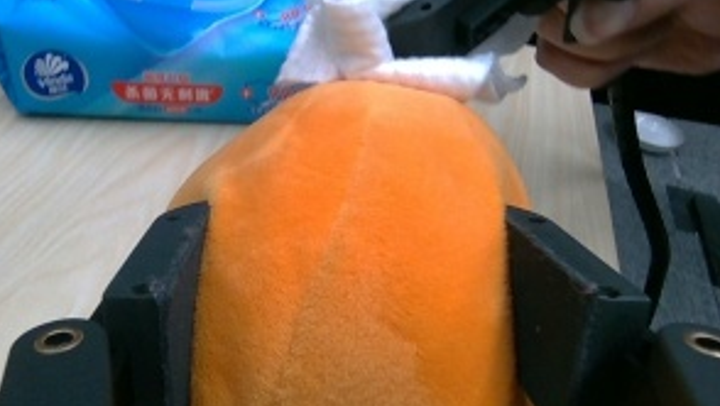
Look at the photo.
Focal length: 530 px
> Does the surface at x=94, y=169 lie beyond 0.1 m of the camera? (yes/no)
Yes
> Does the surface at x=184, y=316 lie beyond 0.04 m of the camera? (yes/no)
Yes
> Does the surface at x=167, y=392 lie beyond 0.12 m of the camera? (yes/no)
No
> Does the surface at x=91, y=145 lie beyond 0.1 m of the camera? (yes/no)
Yes
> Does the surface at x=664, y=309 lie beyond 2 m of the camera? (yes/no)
No
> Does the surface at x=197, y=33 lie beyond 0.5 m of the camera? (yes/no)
No
